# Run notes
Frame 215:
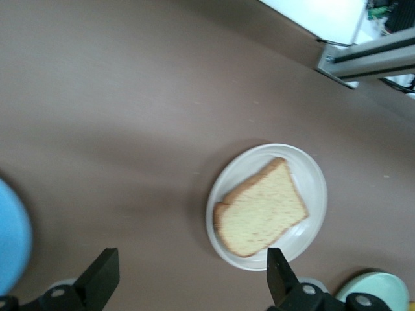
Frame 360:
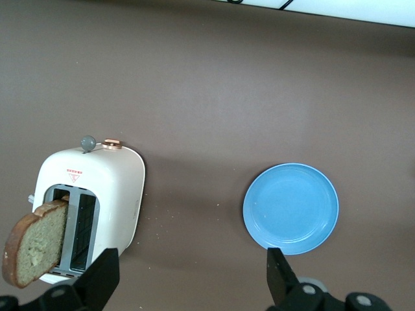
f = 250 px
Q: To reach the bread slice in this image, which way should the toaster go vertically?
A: down
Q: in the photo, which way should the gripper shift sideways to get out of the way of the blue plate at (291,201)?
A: left
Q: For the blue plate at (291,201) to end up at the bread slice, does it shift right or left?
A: left
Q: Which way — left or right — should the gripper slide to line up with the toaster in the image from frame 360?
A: left
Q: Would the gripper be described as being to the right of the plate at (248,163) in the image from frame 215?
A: No.
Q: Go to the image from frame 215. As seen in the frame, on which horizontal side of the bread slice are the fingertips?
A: left
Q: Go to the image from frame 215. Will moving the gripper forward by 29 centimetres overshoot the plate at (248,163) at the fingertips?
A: Yes.
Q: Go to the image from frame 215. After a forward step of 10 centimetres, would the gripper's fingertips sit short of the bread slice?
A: Yes.
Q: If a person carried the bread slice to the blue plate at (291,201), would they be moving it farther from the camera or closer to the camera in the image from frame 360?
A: farther
